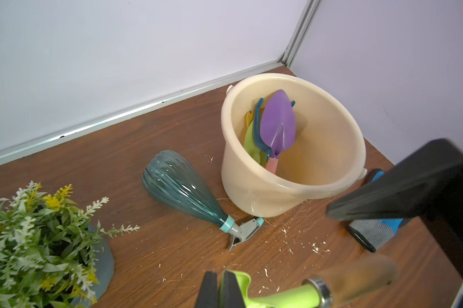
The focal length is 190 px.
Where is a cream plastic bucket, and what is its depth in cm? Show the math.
Position in the image: (238, 177)
Edges: (262, 73), (306, 200)
Apparent span = sqrt((306 - 262)**2 + (200 - 73)**2) = 134 px
Actual span ~ 21.1 cm
Depth = focal length * actual span / apparent span = 190 * 21.1 / 134 = 29.9 cm
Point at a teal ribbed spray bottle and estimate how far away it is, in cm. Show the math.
Position in the image: (179, 188)
Edges: (150, 162), (247, 238)
Apparent span = sqrt((247 - 150)**2 + (238 - 162)**2) = 123 px
Actual span ~ 22.2 cm
Depth = focal length * actual span / apparent span = 190 * 22.2 / 123 = 34.3 cm
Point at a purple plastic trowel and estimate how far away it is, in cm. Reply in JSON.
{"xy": [277, 124], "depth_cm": 33.1}
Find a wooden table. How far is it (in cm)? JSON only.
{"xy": [152, 257], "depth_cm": 32.9}
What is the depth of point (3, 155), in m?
0.369
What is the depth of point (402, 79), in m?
0.481
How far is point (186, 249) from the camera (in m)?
0.343
